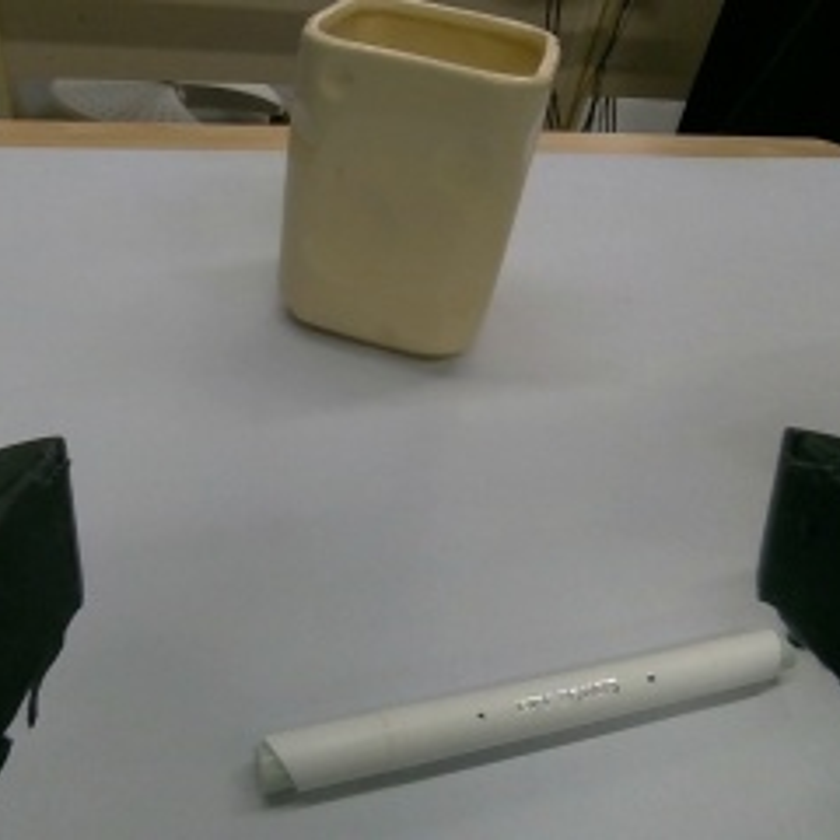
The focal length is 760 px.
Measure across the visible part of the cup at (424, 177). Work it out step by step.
Actual span ~ 7.9 cm
Edges: (289, 144), (516, 200)
Span in the image = sqrt((516 - 289)**2 + (200 - 144)**2) = 234 px
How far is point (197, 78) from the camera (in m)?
1.40
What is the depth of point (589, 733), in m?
0.19
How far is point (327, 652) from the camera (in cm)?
19.9
